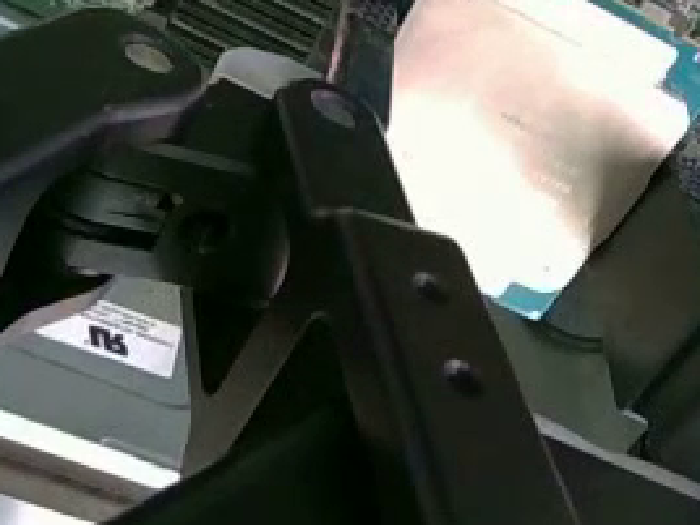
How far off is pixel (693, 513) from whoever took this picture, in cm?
9.4
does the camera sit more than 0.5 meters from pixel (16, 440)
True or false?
false
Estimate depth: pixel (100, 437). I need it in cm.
19.2
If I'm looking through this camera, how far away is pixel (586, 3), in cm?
14.1
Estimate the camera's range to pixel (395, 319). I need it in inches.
3.3
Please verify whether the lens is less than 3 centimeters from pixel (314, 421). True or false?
false
